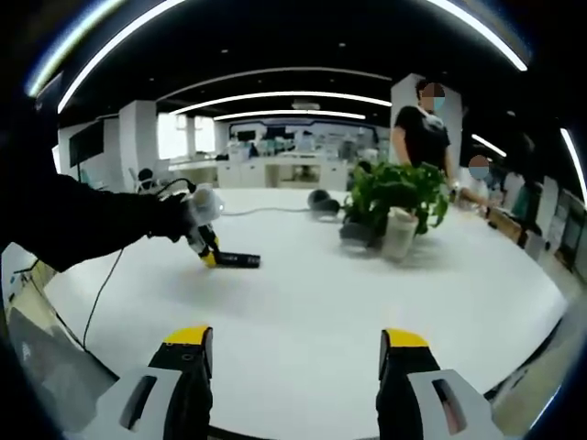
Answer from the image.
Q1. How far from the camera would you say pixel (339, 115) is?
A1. 4527 mm.

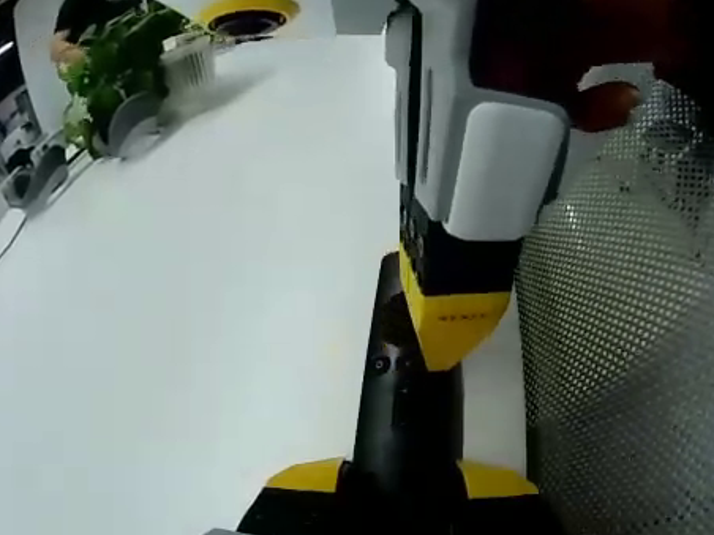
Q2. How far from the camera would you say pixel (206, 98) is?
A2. 462 mm.

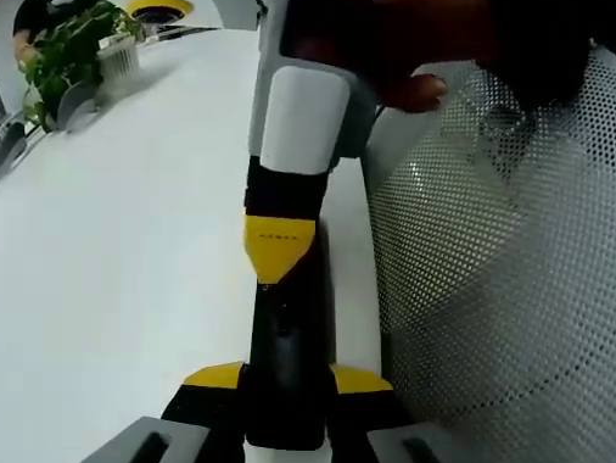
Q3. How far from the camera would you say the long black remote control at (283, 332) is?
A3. 115 mm.

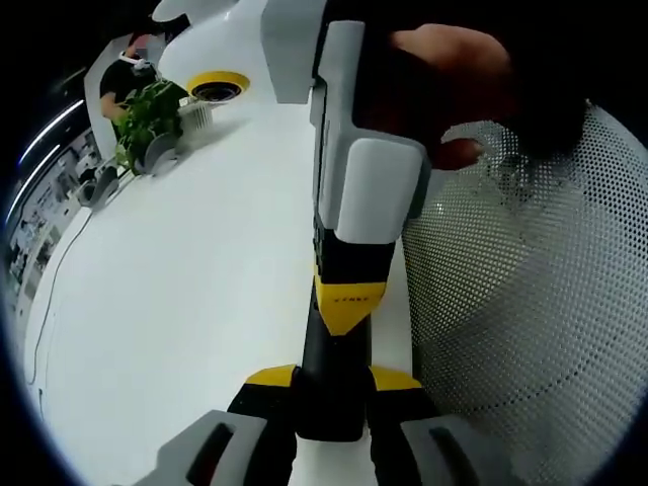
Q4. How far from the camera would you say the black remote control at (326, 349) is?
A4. 113 mm.

